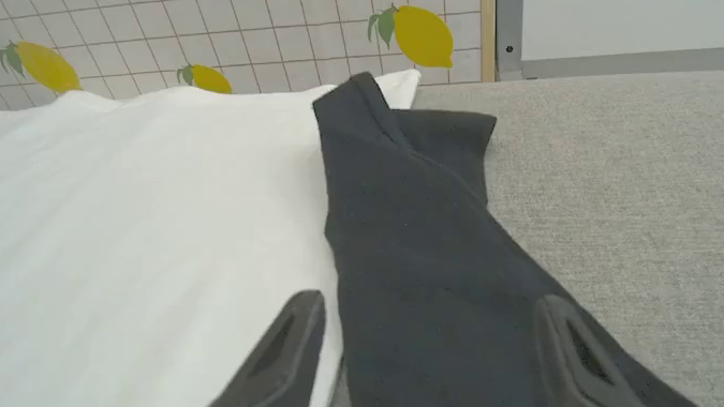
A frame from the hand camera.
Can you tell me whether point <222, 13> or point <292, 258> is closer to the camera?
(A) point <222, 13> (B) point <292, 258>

B

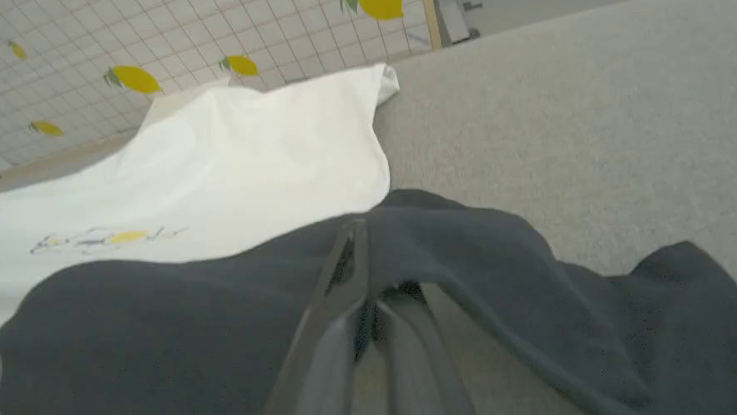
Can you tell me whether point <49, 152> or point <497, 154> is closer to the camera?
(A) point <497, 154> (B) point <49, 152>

A

